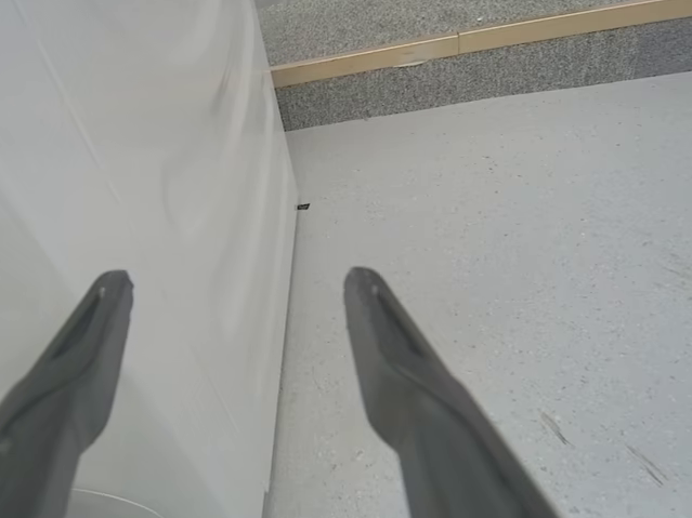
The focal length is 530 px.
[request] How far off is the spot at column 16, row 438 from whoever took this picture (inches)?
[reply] 2.6
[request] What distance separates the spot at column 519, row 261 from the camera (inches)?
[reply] 25.1
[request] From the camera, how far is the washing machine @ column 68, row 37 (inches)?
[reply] 7.7
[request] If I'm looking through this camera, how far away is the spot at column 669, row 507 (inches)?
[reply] 18.0
